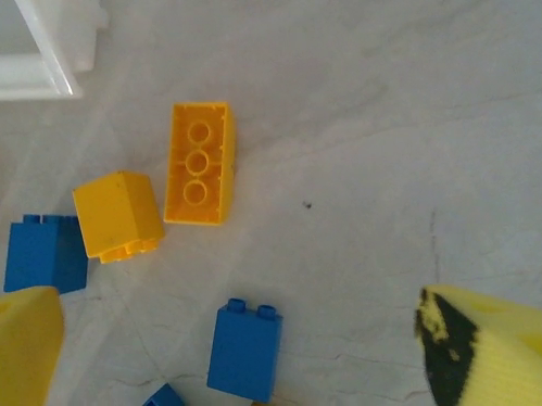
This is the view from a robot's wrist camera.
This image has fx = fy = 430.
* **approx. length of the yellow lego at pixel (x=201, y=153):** 6.4 cm.
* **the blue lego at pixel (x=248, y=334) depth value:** 21.0 cm.
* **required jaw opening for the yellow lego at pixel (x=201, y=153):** 3.5 cm.
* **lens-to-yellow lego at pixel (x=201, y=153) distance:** 23.0 cm.
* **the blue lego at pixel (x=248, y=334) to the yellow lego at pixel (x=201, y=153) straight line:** 9.5 cm.
